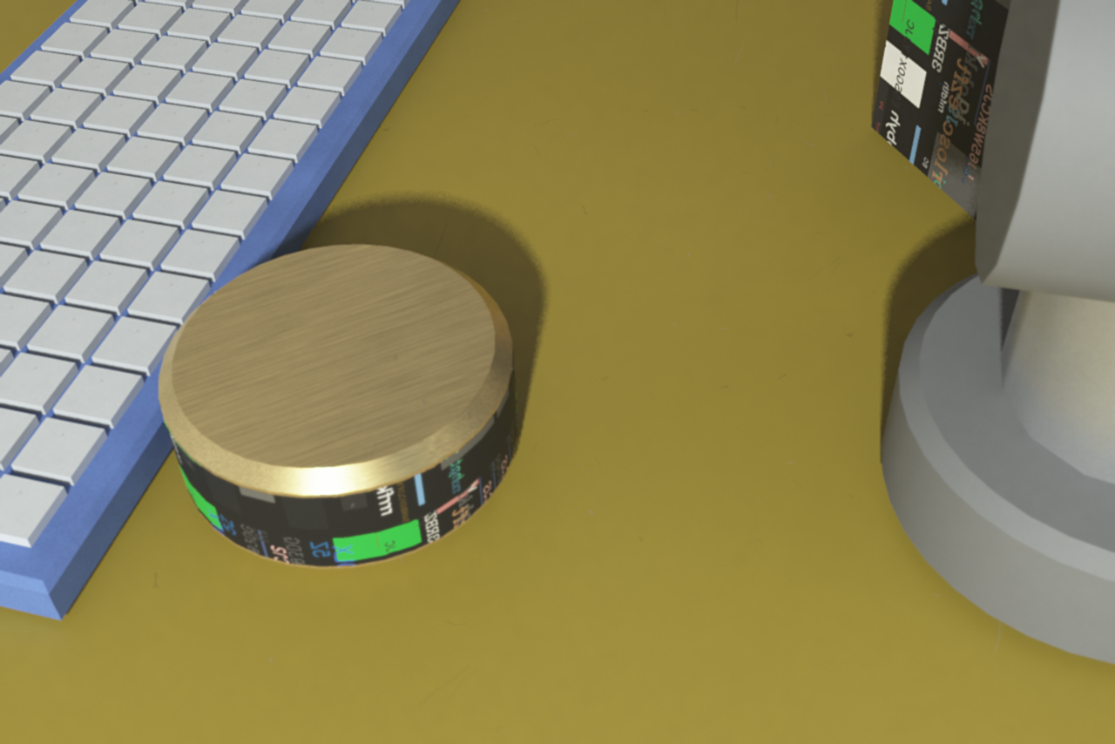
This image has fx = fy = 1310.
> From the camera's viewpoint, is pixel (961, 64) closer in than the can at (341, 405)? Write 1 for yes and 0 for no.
0
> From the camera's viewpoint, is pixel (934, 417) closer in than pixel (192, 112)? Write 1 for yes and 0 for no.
1
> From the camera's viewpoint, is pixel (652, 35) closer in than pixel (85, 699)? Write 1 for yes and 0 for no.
0
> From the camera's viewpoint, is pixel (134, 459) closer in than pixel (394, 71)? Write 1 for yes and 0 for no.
1
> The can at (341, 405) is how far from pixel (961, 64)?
About 20.8cm
